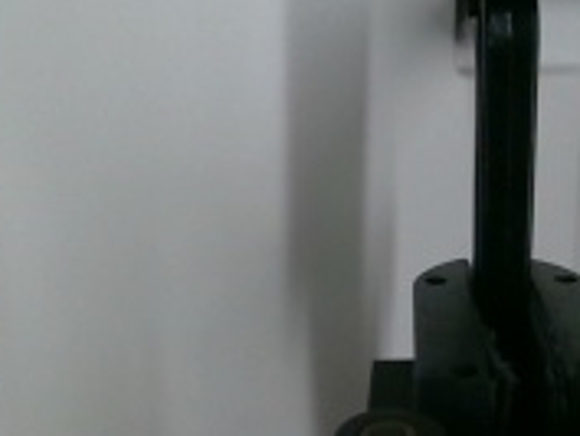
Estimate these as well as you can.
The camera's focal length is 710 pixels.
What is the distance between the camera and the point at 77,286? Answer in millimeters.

289 millimeters

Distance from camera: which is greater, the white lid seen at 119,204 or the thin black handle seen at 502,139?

the white lid

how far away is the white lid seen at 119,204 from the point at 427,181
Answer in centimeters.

12.3 centimeters

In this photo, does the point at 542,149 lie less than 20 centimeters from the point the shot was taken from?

no

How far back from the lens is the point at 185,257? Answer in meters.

0.293 meters

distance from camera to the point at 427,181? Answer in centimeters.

30.4 centimeters

